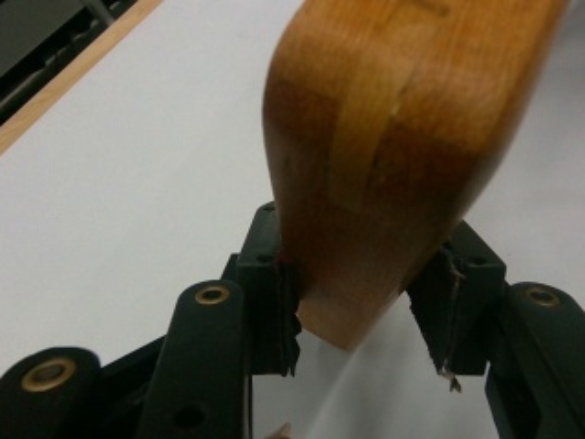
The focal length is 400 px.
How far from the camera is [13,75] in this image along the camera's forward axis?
1480 mm

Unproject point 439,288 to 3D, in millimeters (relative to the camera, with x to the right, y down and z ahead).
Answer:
(31, 14, 81)

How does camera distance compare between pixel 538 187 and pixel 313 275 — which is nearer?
pixel 313 275

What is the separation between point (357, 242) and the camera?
6.5 centimetres

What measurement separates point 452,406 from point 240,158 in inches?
6.06

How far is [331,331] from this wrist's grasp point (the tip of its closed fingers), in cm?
3.0

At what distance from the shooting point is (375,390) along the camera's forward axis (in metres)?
0.131

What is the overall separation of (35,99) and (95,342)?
276 mm

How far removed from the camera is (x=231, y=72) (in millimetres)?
267

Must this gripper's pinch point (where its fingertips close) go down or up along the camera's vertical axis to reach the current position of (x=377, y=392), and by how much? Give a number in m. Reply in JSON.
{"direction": "down", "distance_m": 0.056}

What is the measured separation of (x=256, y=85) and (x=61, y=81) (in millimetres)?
219

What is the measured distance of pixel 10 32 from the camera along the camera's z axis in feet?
4.441

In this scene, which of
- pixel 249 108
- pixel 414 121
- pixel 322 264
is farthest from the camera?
pixel 249 108

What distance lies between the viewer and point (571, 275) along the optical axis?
130 mm

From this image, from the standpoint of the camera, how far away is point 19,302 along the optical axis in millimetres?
212

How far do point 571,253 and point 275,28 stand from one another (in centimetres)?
23.4

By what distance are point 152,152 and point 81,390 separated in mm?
207

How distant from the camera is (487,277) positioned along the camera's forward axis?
73 mm

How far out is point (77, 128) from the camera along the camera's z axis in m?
0.291

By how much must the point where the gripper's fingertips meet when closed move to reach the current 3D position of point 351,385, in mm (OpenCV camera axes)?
(4, 55, 24)

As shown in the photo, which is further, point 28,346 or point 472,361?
point 28,346

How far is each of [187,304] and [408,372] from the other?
9.0 cm

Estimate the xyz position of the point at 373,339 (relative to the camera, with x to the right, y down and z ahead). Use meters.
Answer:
(0.029, 0.043, 0.141)

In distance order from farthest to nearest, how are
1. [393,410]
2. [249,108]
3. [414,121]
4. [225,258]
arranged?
1. [249,108]
2. [225,258]
3. [393,410]
4. [414,121]

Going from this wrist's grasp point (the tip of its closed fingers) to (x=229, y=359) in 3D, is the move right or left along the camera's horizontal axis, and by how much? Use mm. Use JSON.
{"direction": "left", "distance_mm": 26}

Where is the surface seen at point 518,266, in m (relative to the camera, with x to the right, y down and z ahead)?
(0.081, 0.017, 0.137)

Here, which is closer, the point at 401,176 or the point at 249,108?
the point at 401,176
